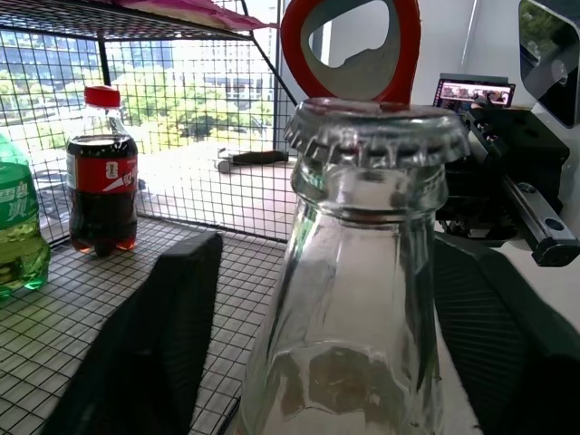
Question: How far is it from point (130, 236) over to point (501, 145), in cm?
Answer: 32.6

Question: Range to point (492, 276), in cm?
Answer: 6.9

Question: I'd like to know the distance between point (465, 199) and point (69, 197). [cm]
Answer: 33.6

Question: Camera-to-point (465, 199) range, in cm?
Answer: 15.1

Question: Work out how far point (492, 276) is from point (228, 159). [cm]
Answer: 62.9

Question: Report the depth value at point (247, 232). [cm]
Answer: 40.6

